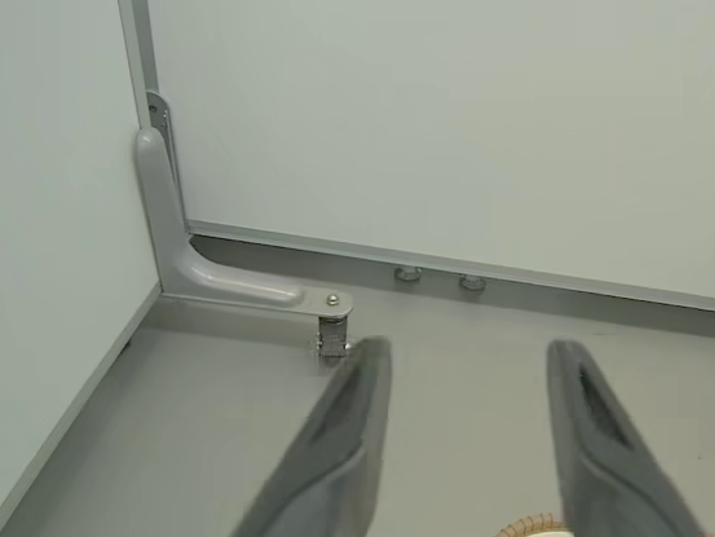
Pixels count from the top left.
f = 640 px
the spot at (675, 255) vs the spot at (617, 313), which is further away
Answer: the spot at (617, 313)
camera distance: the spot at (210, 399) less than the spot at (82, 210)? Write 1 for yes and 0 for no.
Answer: 0
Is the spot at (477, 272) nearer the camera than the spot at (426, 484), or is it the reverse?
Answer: It looks like the spot at (426, 484) is nearer.
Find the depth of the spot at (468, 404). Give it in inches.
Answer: Roughly 27.8 inches from the viewpoint.
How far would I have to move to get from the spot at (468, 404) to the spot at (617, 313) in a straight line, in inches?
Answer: ~11.8 inches
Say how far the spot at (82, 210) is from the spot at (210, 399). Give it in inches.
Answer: Estimated: 9.8 inches.
